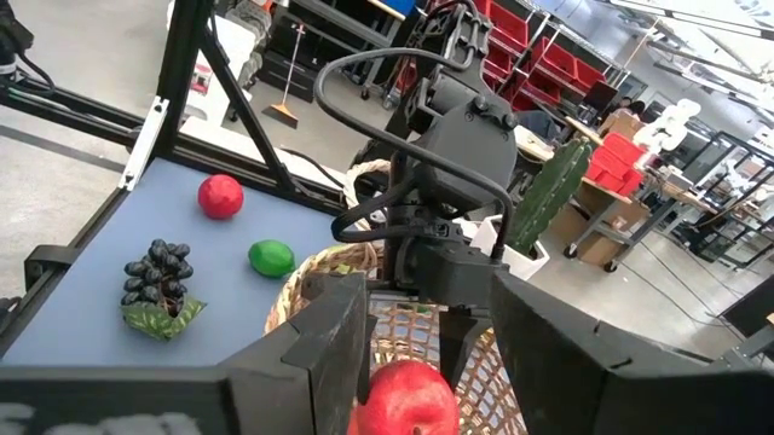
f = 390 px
Q: How far must the end effector move forward until its tips are level with the red apple @ 409,409 in centimetres? Just the number.
A: 12.7
Q: Give the straight-line distance between the basket @ 404,338 and the tool tip. Answer in centimetres. Just the number.
A: 41.6
Q: In the wrist cam view, is the red apple @ 409,409 up or down from where the gripper points, and by how much in centimetres?
A: down: 18.0
